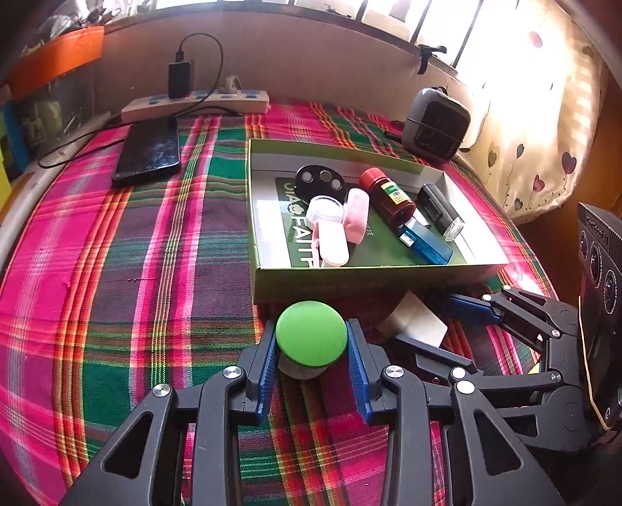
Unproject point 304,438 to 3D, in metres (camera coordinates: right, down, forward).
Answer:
(-0.003, 0.089, 0.099)

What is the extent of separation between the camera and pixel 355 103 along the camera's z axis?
1.459ft

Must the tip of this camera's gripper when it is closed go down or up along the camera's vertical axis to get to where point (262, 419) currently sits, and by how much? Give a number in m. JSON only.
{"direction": "down", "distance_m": 0.017}

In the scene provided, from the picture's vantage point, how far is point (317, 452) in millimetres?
96

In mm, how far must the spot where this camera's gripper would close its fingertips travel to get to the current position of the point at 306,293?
19

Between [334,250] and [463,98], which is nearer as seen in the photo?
[334,250]

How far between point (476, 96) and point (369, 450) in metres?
0.77

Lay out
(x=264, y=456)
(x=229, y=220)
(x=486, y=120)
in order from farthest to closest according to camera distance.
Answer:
(x=486, y=120), (x=229, y=220), (x=264, y=456)

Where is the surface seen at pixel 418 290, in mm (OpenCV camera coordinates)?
(83, 20, 171)

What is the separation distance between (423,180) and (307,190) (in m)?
0.17

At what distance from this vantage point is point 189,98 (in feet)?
0.92

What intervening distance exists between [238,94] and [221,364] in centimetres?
40.2

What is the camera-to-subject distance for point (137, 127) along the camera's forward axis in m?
0.23

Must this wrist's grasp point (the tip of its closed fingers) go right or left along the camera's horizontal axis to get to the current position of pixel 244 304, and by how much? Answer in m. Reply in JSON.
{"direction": "left", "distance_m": 0.039}

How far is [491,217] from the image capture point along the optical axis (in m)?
0.32

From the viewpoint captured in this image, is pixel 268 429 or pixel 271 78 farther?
pixel 271 78

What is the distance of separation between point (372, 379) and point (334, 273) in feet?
0.20

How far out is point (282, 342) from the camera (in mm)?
99

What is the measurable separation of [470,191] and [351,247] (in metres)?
0.35

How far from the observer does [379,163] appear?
237 mm

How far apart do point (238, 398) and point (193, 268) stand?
3.90 inches

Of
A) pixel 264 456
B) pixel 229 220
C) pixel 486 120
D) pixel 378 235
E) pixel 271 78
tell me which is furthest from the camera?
pixel 486 120

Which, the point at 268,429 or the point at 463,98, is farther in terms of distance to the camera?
the point at 463,98

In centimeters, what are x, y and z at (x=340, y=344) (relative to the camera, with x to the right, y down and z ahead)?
(1.3, 3.6, 10.2)

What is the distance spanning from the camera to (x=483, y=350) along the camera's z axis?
0.16m

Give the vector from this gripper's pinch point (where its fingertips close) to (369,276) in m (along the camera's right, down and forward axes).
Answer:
(0.034, -0.028, 0.003)

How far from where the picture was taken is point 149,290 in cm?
12.6
